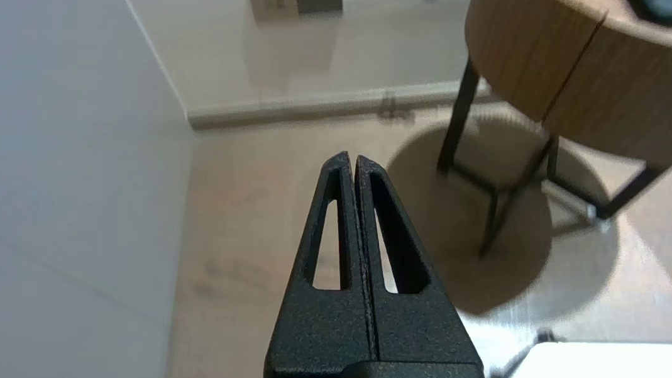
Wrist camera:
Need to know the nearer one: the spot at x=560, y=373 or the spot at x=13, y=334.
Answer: The spot at x=13, y=334
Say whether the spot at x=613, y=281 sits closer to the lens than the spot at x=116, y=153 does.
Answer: No
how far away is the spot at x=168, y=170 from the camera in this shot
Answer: 90.0 cm
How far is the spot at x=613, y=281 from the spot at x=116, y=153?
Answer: 97.6 cm
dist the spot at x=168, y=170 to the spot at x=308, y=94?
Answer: 38.4 cm
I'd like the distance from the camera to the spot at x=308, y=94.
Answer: 102.1 cm
